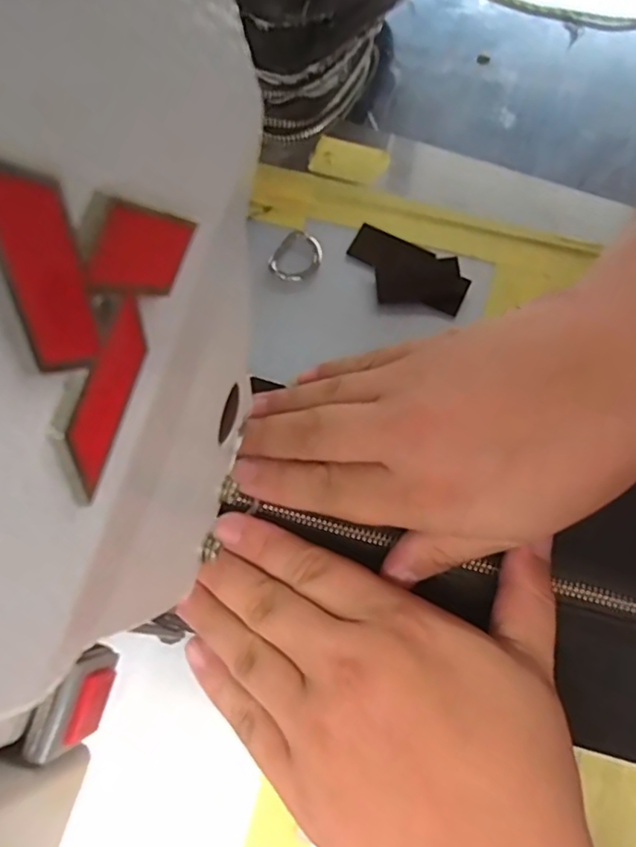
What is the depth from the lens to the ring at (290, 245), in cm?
30.1
